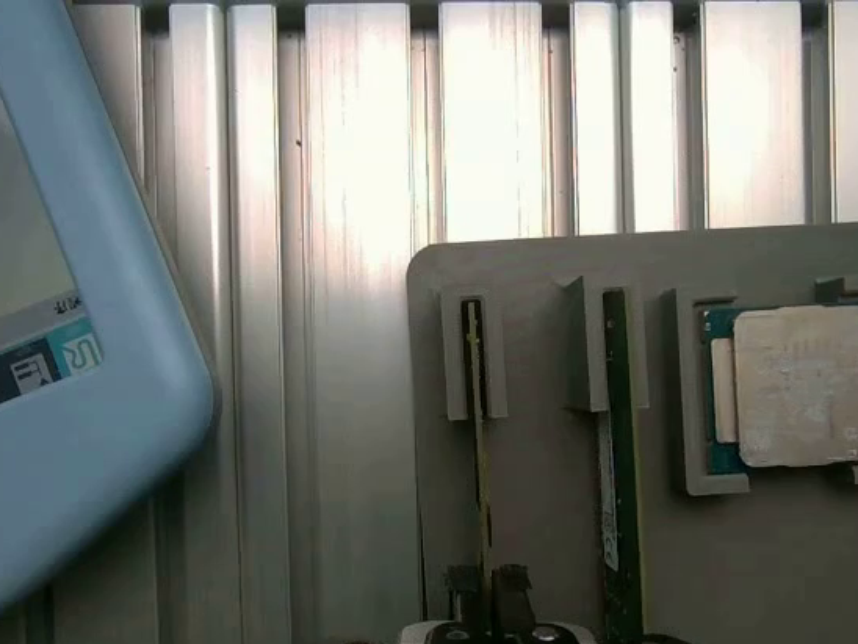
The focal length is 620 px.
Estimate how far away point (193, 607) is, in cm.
18.2
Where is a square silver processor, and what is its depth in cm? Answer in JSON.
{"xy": [810, 384], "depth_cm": 16.6}
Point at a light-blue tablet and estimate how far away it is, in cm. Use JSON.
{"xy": [83, 384], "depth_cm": 14.3}
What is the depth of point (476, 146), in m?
0.18
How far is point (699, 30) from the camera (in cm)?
18.8
